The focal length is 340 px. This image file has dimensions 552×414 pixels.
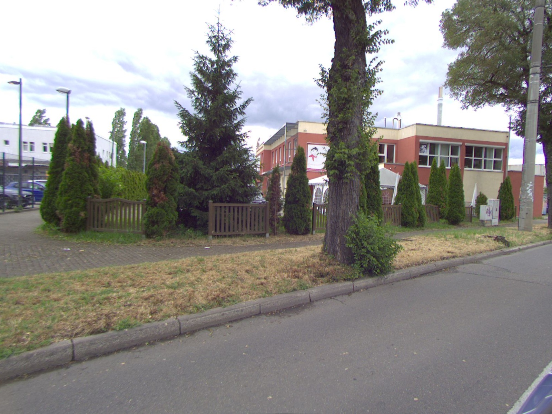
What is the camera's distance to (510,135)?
90.3 ft

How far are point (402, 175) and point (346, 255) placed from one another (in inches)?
438

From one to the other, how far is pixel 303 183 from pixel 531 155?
11.5 meters

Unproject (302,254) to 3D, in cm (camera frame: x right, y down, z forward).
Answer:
(53, 94, 704)

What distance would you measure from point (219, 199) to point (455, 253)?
7050 millimetres

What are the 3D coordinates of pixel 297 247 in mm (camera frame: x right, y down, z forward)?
(533, 947, 8379)

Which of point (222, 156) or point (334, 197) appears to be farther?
point (222, 156)

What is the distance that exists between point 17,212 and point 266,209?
12.5 metres

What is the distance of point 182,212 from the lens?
38.6 feet

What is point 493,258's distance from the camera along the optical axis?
9524mm

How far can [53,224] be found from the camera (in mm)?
10466

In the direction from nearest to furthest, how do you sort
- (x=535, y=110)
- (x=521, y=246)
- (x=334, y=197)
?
(x=334, y=197) → (x=521, y=246) → (x=535, y=110)

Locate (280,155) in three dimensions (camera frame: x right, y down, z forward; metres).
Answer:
(0.49, -5.06, 34.58)

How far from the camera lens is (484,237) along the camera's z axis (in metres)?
11.7

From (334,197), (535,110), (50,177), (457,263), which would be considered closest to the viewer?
(334,197)

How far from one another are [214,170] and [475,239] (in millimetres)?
9084

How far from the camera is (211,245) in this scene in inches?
366

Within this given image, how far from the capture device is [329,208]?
22.0 feet

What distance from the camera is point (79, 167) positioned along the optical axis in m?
10.2

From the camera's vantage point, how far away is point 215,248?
8904 millimetres

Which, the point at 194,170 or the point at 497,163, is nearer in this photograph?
the point at 194,170

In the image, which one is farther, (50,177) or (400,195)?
(400,195)

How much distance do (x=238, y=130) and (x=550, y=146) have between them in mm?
16588
